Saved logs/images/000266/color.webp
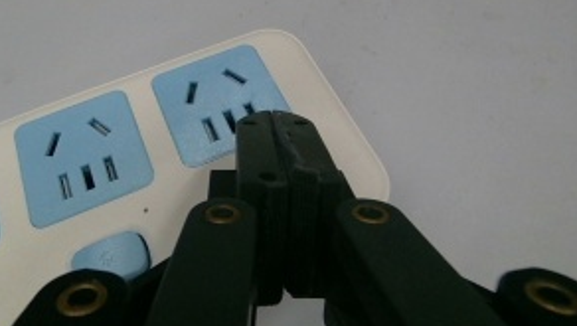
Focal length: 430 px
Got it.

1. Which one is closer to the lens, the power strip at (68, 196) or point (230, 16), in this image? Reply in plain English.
Weighing the power strip at (68, 196) against point (230, 16) for camera distance, the nearer is the power strip at (68, 196).
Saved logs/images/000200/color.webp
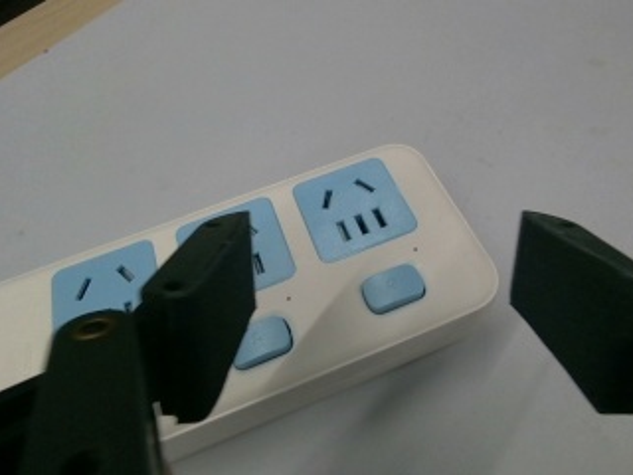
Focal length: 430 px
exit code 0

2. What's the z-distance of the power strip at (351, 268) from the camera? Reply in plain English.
In this image, the depth of the power strip at (351, 268) is roughly 5.3in.
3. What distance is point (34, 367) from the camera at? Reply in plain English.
Point (34, 367) is at a depth of 5.3in.
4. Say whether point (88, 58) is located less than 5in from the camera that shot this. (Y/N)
N
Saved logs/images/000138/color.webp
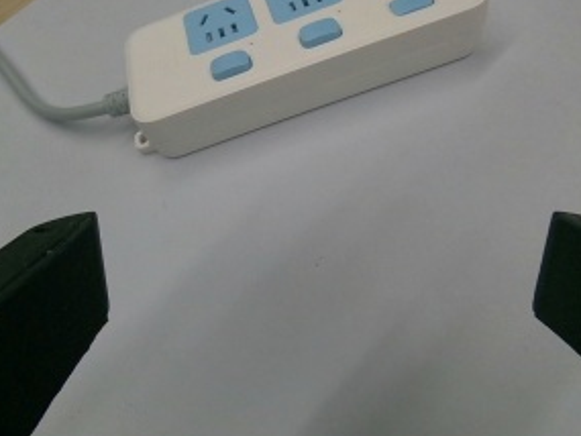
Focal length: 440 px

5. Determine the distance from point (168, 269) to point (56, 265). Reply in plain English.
Straight-line distance, point (168, 269) to point (56, 265): 4.7in.
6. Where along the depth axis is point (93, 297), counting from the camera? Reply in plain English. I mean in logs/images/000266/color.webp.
Point (93, 297) has a depth from the camera of 2.3in.
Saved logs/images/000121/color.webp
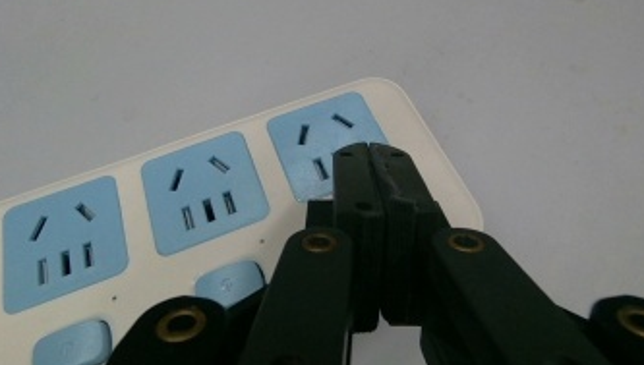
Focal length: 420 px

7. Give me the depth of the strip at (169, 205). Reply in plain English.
The strip at (169, 205) appears at a camera distance of 5.1in.
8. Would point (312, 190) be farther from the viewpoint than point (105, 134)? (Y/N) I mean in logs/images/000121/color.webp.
N
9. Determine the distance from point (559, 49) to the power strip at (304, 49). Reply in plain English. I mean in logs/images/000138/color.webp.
The distance from point (559, 49) to the power strip at (304, 49) is 4.4in.
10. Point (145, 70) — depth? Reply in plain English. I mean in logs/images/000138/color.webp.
The range from the camera to point (145, 70) is 8.3in.
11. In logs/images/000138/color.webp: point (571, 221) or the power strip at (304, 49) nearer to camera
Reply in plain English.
In the depth comparison of point (571, 221) and the power strip at (304, 49), the closer one is point (571, 221).
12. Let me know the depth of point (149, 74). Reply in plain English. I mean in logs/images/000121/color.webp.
The camera depth at point (149, 74) is 7.5in.
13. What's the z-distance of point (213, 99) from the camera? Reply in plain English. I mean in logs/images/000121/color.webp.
Looking through the camera, point (213, 99) is about 7.1in away.
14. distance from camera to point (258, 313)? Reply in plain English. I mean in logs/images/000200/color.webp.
Relative to the camera, point (258, 313) sits at a depth of 5.2in.
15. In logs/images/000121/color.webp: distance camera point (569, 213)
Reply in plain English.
Point (569, 213) is at a depth of 5.7in.
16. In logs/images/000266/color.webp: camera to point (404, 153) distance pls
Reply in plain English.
In camera coordinates, point (404, 153) has a depth of 5.8in.
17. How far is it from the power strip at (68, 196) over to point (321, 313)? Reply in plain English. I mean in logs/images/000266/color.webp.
Straight-line distance, the power strip at (68, 196) to point (321, 313): 3.1in.
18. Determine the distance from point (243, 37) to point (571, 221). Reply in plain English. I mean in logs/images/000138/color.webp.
The distance from point (243, 37) to point (571, 221) is 6.6in.
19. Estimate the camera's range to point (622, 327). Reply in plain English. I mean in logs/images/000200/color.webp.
From where the picture was taken, point (622, 327) is about 2.6in away.
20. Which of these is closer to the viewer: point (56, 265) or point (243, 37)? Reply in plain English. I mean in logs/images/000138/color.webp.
For point (56, 265) versus point (243, 37), closer to the camera is point (56, 265).
